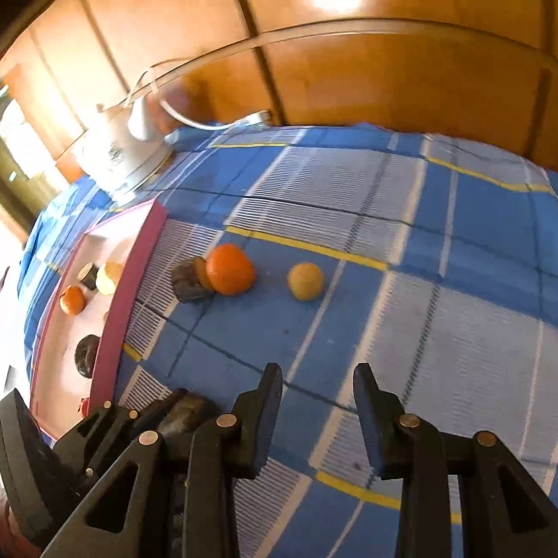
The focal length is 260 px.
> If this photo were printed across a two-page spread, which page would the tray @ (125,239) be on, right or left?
left
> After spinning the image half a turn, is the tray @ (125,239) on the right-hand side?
yes
